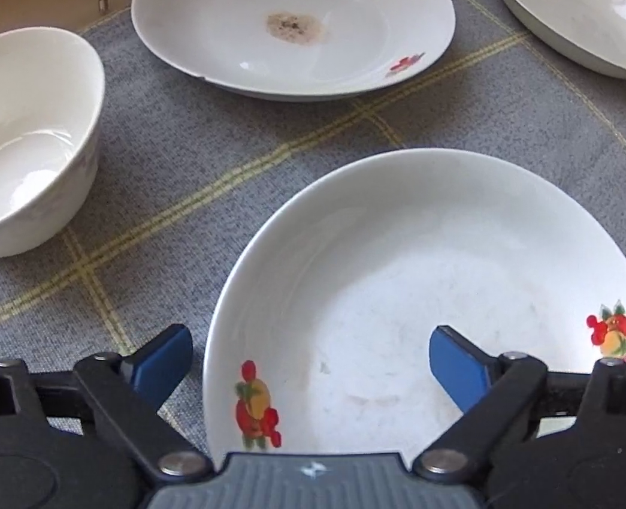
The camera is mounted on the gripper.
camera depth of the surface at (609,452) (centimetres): 5.2
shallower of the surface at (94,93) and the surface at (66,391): surface at (66,391)
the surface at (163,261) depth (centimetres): 17.5
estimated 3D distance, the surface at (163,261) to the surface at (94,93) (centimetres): 7.4
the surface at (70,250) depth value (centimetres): 17.2
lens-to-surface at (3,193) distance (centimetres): 17.1
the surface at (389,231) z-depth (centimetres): 17.4
